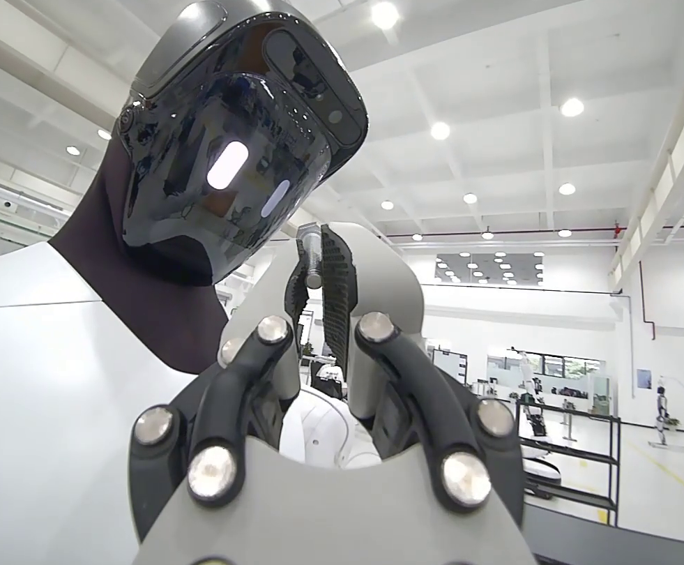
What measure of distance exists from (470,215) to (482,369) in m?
3.199

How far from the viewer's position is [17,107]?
482.2 cm

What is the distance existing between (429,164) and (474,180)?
93.2 centimetres

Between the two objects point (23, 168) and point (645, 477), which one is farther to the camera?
point (23, 168)

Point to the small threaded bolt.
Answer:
(309, 261)

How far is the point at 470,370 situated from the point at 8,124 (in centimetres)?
952.6

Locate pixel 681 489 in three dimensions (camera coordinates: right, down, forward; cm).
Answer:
(416.6, 257.3, 396.1)

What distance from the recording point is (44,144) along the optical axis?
18.304 ft

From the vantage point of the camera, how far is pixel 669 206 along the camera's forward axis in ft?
15.786

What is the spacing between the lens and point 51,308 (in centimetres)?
18.9

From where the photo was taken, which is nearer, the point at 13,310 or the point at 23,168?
the point at 13,310

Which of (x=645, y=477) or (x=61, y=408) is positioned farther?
(x=645, y=477)

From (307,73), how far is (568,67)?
218.64 inches

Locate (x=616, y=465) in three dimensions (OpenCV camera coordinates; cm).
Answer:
(200.8, 135.5, 245.8)

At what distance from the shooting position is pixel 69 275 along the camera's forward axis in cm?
21.1

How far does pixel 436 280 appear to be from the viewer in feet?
26.123

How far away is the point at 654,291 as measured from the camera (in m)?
6.103

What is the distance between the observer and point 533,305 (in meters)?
6.983
